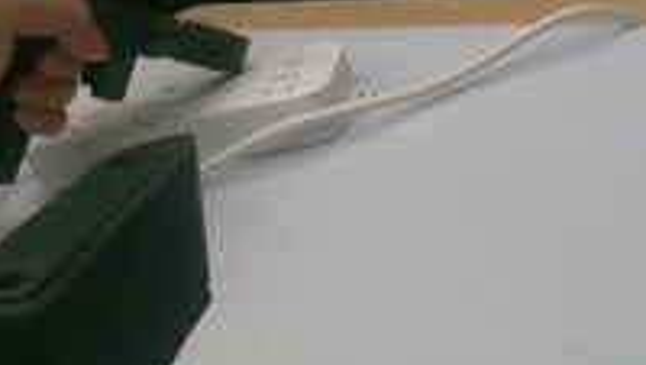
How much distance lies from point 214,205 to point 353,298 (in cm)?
12.2

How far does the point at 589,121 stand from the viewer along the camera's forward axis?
322 mm

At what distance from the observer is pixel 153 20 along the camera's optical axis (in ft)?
1.219

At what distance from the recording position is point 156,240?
0.085m

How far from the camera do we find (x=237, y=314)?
29.5 centimetres

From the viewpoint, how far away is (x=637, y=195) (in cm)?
26.9

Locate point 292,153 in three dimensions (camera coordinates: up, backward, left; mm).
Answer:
(17, -393, 16)

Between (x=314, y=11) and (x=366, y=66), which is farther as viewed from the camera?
(x=314, y=11)

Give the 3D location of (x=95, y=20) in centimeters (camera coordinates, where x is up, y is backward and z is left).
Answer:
(7.8, -34.8, 10.8)

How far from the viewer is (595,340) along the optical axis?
8.70 inches

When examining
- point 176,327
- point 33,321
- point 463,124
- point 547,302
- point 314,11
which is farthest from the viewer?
point 314,11

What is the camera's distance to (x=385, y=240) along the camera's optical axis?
0.301 m

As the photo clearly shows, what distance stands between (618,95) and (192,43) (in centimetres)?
23.1

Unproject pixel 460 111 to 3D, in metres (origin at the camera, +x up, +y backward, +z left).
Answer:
(0.038, -0.370, -0.074)

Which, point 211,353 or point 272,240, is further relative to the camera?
point 272,240

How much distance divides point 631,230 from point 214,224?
198 millimetres

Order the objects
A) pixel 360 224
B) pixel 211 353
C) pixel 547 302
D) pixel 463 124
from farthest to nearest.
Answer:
pixel 463 124 > pixel 360 224 > pixel 211 353 > pixel 547 302

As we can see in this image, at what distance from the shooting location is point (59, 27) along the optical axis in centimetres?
33.8

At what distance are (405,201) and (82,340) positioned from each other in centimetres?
25.6

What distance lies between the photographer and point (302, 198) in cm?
35.1

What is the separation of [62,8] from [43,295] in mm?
299

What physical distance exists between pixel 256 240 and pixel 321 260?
0.041 m

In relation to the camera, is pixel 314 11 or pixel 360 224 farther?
pixel 314 11
